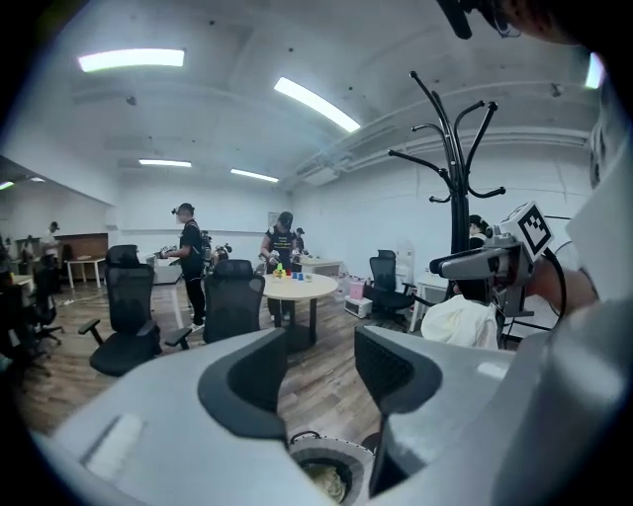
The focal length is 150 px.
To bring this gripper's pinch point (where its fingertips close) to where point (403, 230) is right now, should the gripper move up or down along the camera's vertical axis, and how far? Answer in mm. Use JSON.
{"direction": "up", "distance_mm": 496}

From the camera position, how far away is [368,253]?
2927 millimetres

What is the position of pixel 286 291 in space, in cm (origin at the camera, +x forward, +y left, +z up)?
(130.3, 27.8, -31.7)

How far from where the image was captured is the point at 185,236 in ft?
4.60

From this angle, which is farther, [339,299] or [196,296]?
[339,299]

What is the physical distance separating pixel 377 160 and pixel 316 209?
86.94 inches

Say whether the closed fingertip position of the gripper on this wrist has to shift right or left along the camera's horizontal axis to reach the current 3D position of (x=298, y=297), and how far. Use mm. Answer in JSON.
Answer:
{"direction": "left", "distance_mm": 163}

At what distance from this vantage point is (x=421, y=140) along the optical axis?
1.52 m

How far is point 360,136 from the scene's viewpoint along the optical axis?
2288 millimetres

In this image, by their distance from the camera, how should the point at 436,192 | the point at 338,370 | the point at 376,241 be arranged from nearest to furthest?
1. the point at 338,370
2. the point at 436,192
3. the point at 376,241

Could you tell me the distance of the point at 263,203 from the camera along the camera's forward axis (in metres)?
4.58

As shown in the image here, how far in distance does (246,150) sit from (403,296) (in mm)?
4327

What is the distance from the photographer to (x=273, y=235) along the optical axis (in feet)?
6.37

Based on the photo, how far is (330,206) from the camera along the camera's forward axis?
370.7 cm

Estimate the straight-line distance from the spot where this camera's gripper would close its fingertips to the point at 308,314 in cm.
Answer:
238.8

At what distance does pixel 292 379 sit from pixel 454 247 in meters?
1.46

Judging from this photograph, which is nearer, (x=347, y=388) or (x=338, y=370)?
(x=347, y=388)

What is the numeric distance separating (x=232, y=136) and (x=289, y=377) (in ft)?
13.25

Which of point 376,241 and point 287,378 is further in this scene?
point 376,241

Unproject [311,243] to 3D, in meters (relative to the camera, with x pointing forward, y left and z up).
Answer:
(4.353, 0.181, 0.365)

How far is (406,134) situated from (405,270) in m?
2.37

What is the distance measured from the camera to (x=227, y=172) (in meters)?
3.64

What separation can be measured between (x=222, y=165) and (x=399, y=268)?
4.87 metres

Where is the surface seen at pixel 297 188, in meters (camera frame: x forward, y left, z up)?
(4.887, 0.695, 2.366)

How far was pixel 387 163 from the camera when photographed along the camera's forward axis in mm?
2481

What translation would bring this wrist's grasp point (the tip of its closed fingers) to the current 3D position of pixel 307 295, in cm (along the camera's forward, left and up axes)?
(111.5, 9.3, -28.5)

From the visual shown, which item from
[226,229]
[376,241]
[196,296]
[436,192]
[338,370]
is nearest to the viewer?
[338,370]
